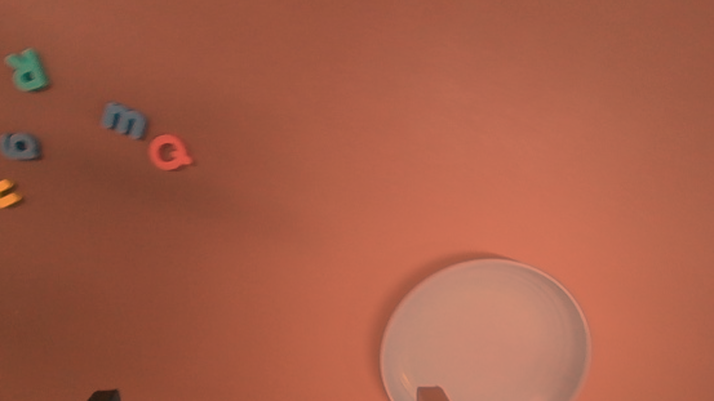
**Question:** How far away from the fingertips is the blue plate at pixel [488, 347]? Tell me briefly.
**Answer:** The fingertips are 38.4 centimeters from the blue plate at pixel [488, 347].

